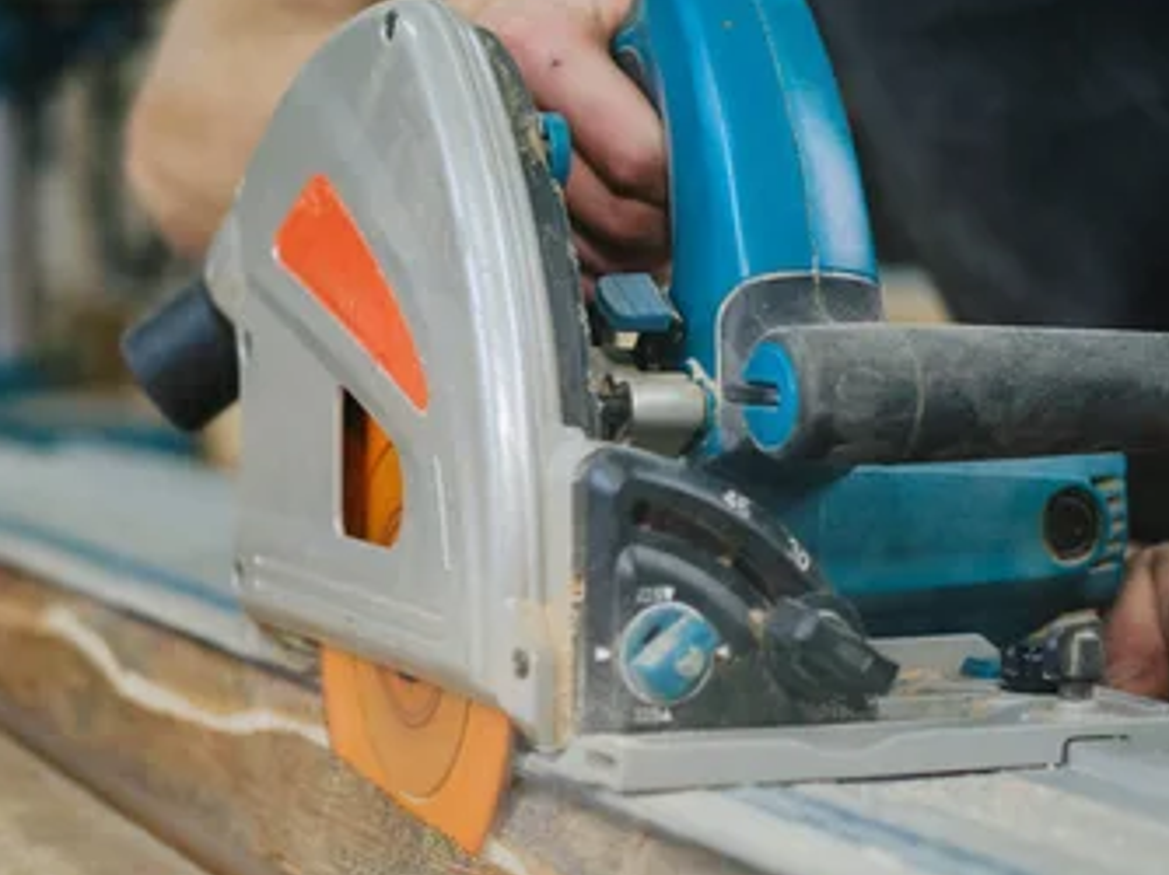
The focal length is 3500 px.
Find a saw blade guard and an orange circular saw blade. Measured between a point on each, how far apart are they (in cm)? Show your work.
Saw blade guard: at (414, 355), depth ≈ 93.8 cm
Orange circular saw blade: at (400, 708), depth ≈ 97.3 cm
Gap across the image ≈ 9.9 cm
Depth gap = 97.3 - 93.8 = 3.5 cm
Distance = √(gap across the image² + depth gap²) = √(9.9² + 3.5²) = 10.5 cm
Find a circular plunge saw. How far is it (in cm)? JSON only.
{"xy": [652, 432], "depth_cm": 91.7}
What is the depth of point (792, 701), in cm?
90.5
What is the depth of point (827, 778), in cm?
89.7
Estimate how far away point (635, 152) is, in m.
0.970
